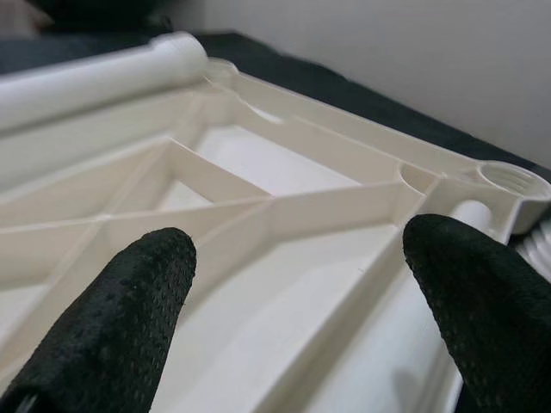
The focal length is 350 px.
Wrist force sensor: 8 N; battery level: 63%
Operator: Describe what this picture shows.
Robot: Two dark, textured gripper fingers are in front of a white plastic piece with raised ribs, round sockets and white tubes, set on a dark surface near a pale wall.
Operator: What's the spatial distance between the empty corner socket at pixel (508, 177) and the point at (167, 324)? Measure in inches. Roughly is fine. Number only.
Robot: 10
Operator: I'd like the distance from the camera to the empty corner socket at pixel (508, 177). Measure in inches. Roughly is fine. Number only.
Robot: 10
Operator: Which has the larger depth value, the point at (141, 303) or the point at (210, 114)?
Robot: point at (210, 114)
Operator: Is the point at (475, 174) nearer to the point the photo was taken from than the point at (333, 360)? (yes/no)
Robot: no
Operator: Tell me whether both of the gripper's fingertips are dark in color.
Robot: Yes, both are dark.
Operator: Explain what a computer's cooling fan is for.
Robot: A cooling fan moves air through the computer to keep its parts from overheating.
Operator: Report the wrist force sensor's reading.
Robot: The wrist force sensor reads 8 N.
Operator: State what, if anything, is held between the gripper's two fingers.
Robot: The gripper doesn't appear to be holding anything between its fingers.
